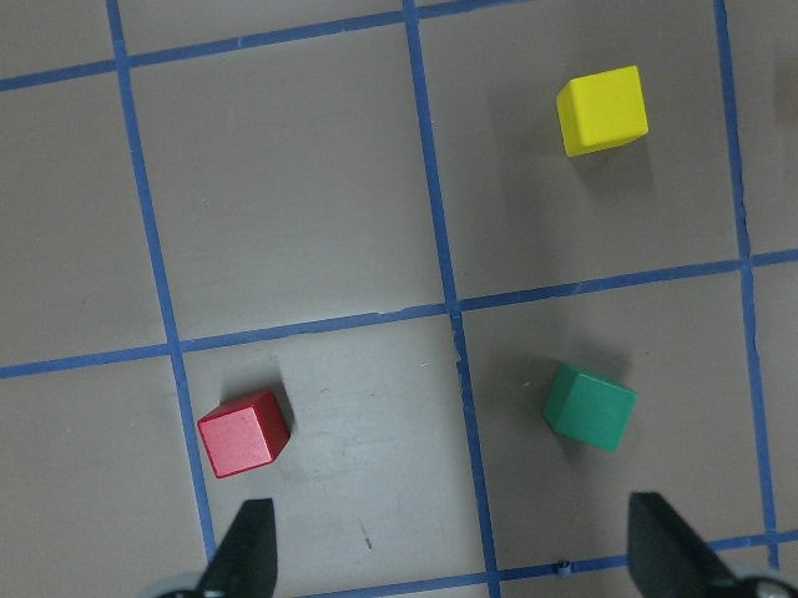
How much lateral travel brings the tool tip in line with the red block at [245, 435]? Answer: left: 13.5 centimeters
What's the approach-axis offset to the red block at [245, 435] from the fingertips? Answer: 28.1 centimeters
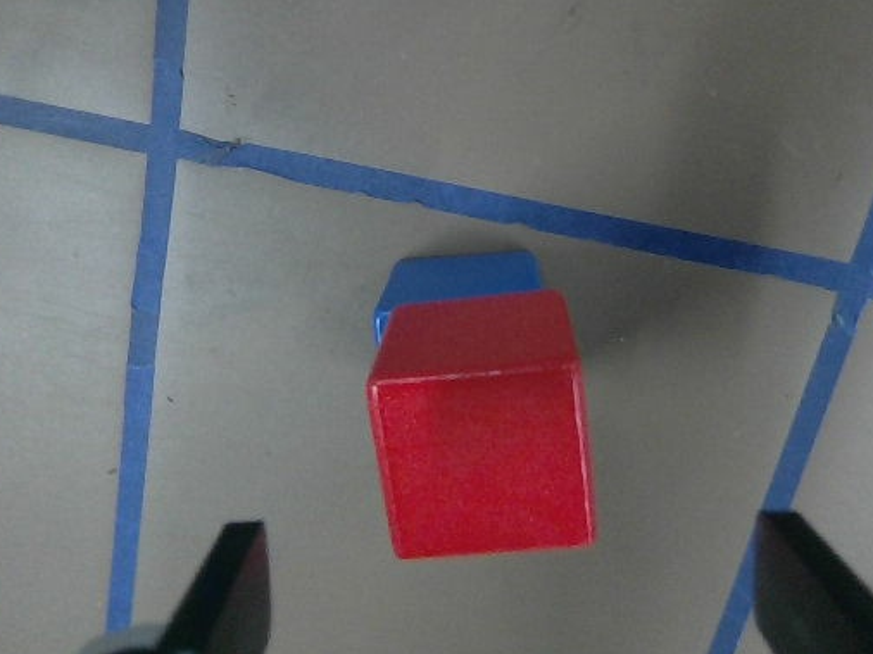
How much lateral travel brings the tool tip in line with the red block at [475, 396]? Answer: left: 0.6 centimeters
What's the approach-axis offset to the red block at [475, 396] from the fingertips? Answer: 2.2 centimeters
